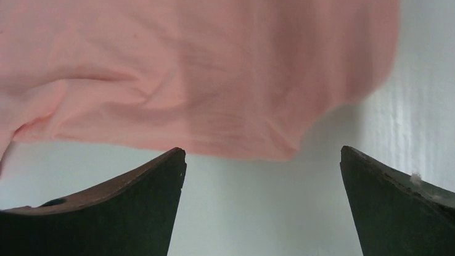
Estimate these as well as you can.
Determine the left-right offset of the pink cloth at (200, 62) from the fingertips. I need it in centimeters.
left: 5.8 centimetres

Estimate depth: the pink cloth at (200, 62). I need it in centimeters.
24.4 centimetres

